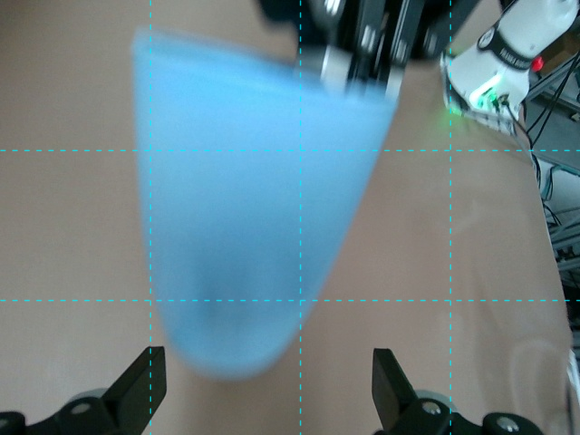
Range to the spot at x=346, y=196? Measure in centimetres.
About 23.3 cm
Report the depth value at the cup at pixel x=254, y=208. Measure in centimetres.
About 21.0 cm
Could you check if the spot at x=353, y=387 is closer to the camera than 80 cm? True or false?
True
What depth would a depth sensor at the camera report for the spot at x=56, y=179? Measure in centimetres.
About 45.9 cm
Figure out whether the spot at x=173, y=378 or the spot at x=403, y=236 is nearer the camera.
The spot at x=173, y=378
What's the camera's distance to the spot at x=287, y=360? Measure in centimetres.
About 47.6 cm
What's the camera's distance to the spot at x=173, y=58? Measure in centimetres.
About 16.6 cm
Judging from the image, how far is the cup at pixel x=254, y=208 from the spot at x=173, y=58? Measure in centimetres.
About 8.9 cm
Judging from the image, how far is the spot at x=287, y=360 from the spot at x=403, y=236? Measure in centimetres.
About 30.3 cm
